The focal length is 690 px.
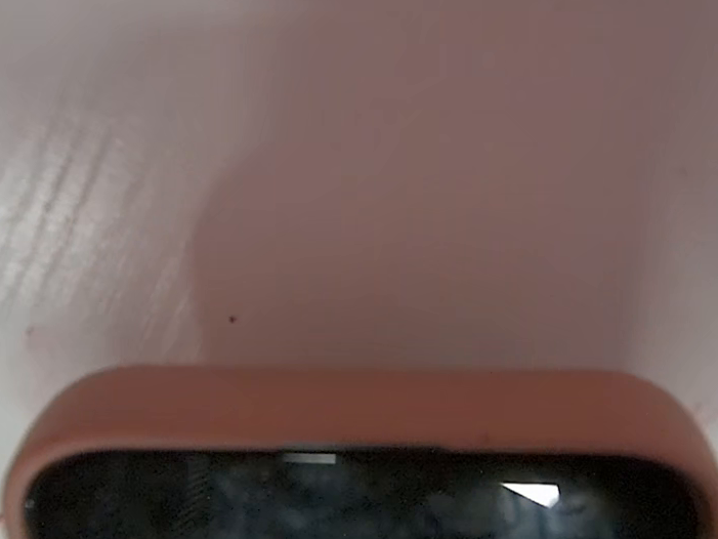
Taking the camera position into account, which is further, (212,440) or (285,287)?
(285,287)

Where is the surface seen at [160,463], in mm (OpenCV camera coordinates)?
(-20, 18, 70)

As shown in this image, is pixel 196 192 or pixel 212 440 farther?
pixel 196 192

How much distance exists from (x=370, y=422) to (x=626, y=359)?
0.166 ft

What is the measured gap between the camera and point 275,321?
0.099 m

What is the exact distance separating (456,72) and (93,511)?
0.200 feet

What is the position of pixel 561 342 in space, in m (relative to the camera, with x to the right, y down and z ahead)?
(0.029, 0.010, 0.100)

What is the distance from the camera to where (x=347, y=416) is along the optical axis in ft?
0.224

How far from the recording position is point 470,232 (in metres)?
0.091

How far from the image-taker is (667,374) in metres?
0.102

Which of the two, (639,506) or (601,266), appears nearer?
(639,506)

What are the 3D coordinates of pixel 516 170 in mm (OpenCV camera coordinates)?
(20, -12, 87)

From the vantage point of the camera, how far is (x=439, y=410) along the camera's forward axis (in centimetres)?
6.9

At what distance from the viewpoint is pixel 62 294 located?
97 mm

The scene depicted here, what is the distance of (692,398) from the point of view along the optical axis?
104 mm

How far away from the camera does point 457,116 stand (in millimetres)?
84

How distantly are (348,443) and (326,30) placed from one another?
43mm

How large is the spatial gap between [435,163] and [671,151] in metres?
0.029

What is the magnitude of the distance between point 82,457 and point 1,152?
0.039 m

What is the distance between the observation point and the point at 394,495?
71 millimetres

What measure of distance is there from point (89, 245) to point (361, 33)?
0.045 m
